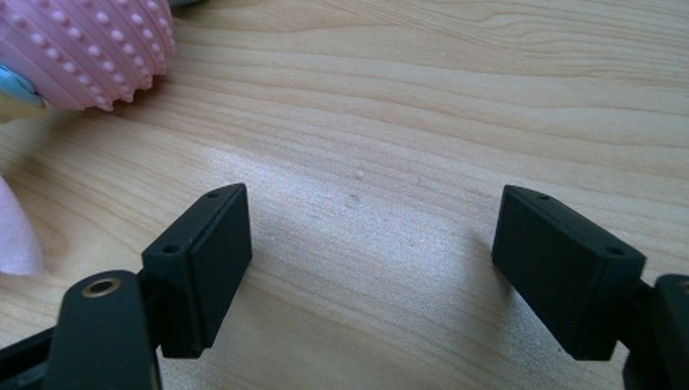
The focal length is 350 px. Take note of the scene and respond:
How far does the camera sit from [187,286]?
0.199 ft

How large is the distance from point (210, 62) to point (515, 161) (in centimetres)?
12.0

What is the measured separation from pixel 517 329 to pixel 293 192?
7.4cm

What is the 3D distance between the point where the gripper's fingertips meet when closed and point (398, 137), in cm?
3.0

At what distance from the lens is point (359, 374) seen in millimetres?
88

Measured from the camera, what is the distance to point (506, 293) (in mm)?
97

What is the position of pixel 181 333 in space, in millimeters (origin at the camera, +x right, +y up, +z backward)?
(-29, -25, -63)

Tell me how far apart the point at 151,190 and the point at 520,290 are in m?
0.109

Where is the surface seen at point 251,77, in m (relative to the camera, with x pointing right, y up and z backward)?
(-0.036, 0.045, -0.136)

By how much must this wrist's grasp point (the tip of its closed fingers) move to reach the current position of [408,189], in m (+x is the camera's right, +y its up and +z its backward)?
(0.012, 0.008, 0.000)

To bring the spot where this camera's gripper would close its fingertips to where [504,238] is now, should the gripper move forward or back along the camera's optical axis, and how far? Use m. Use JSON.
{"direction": "back", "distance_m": 0.027}

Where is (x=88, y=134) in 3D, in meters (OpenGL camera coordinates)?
(-0.090, 0.021, -0.123)

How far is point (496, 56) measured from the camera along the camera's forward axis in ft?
0.463

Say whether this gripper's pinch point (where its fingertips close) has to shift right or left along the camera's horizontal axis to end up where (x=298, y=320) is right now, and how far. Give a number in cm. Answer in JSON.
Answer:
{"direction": "left", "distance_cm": 2.1}

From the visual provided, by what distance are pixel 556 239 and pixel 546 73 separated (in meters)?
0.095

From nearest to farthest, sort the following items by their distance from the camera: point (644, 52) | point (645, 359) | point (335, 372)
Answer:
point (645, 359)
point (335, 372)
point (644, 52)

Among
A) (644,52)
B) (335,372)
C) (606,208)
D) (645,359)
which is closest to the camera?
(645,359)

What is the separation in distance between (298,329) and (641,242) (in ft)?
0.337

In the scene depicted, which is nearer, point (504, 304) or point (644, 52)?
point (504, 304)

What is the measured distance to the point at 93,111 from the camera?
12.8 cm

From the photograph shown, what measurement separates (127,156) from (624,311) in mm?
139

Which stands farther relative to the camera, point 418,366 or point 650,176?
point 650,176

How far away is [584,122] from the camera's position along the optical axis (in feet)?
0.411

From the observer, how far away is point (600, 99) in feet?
0.428

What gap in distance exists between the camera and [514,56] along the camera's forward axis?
0.463 feet

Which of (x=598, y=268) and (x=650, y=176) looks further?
(x=650, y=176)

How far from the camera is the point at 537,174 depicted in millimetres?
115
